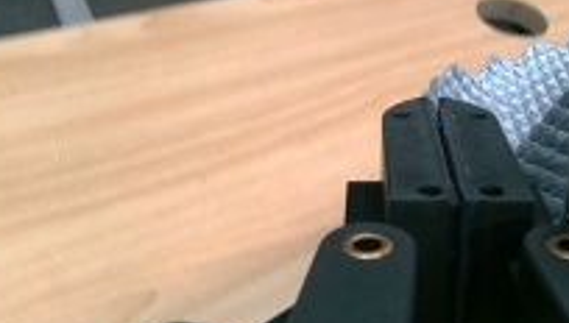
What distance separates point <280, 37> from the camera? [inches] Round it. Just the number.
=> 14
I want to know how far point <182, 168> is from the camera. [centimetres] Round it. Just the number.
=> 27
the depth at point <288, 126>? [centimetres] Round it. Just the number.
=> 29
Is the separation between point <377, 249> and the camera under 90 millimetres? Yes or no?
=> Yes.
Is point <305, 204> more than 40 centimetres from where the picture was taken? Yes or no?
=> No.
